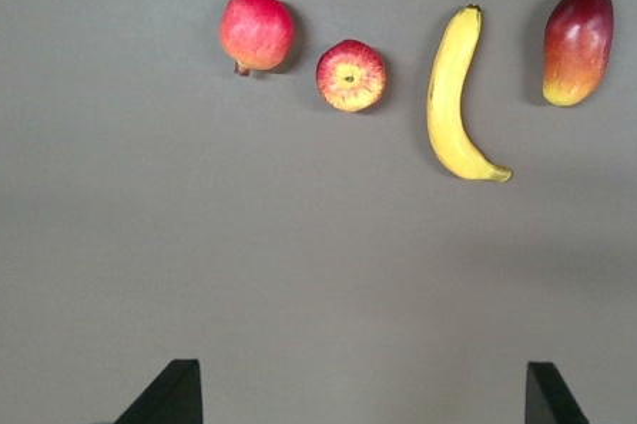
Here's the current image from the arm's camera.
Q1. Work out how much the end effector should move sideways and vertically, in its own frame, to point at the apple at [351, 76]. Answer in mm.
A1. Go 37 millimeters left and 135 millimeters up.

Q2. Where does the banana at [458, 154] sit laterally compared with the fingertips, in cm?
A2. Estimate: 7.4 centimeters right.

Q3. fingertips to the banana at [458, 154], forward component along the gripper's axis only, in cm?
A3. Around 43.6 centimeters forward.

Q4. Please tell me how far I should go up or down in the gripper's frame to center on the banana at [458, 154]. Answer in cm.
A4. You'd move 5.5 centimeters up.

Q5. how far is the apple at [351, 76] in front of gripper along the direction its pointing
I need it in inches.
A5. Approx. 16.0 inches.

